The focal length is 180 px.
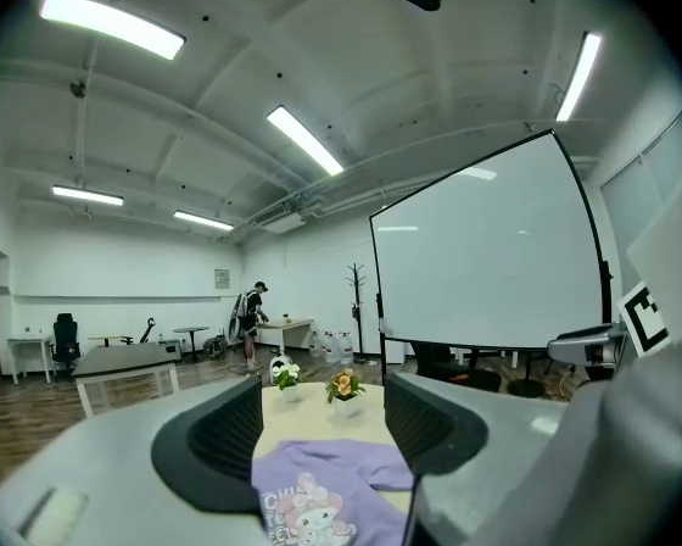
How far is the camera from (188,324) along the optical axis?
3.411m

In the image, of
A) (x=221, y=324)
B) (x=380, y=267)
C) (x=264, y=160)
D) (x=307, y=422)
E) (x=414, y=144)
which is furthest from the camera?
(x=221, y=324)

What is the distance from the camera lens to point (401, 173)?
10.612ft

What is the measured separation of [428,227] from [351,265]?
248.0 centimetres

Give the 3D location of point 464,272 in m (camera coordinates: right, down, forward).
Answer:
(0.603, -0.010, 0.819)

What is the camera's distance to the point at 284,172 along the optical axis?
2.981m

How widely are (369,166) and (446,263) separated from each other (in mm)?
2899

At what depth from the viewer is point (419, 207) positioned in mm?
1014

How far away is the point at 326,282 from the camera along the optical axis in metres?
3.649

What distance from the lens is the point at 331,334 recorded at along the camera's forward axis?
3325 mm

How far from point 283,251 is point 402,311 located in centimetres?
377.0

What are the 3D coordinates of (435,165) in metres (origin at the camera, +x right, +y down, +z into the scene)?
(1.811, -2.061, 3.105)

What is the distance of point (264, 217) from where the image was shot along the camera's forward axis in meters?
3.552

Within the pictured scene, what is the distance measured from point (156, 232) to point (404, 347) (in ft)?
18.529

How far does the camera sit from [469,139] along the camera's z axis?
2.444 meters

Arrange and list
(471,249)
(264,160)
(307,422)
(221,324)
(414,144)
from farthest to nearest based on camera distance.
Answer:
(221,324)
(264,160)
(414,144)
(471,249)
(307,422)

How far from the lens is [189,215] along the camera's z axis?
8.455 ft

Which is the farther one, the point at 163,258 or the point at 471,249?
the point at 163,258

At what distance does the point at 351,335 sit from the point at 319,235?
2152mm

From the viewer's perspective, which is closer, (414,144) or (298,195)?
(414,144)

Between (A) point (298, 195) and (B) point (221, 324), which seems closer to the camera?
(A) point (298, 195)

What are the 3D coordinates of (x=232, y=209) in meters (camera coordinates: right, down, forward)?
(-2.391, -1.468, 3.601)

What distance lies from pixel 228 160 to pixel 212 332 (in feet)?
13.035
